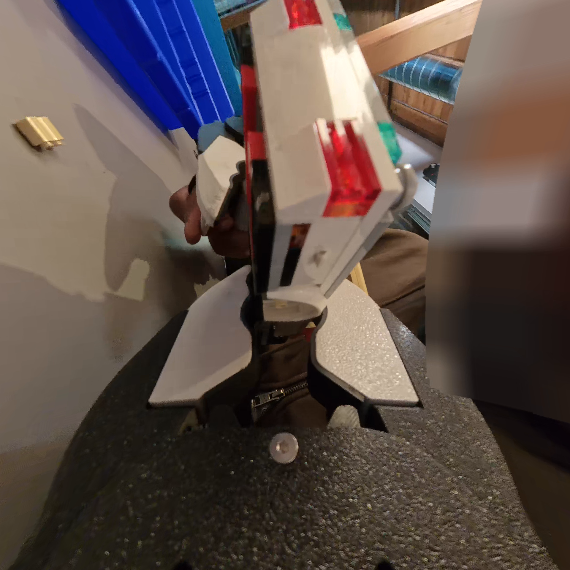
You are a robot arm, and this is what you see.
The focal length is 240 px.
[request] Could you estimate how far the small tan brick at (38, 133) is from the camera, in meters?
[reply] 0.109 meters.
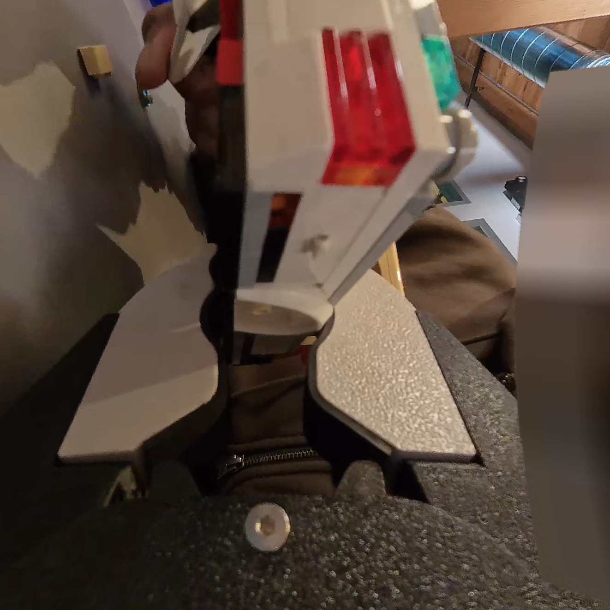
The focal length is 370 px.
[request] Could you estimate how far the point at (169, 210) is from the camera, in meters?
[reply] 0.245 meters.
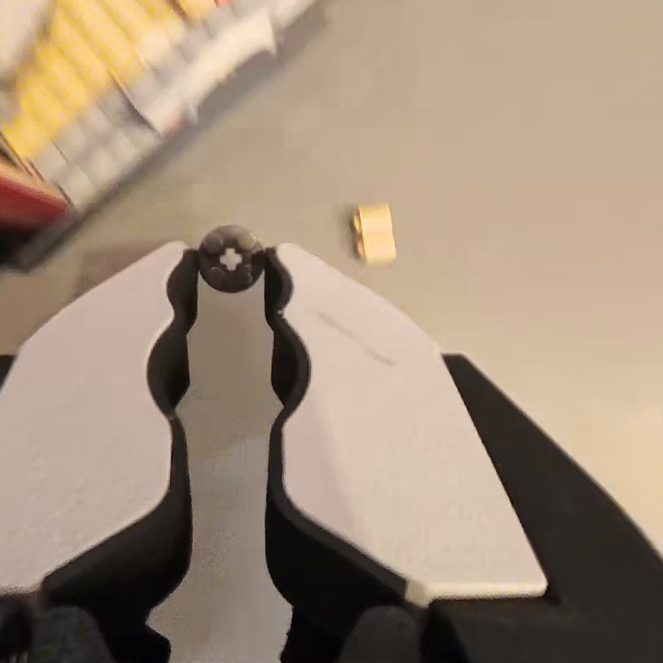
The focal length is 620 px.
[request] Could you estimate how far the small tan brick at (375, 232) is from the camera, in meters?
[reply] 0.204 meters.
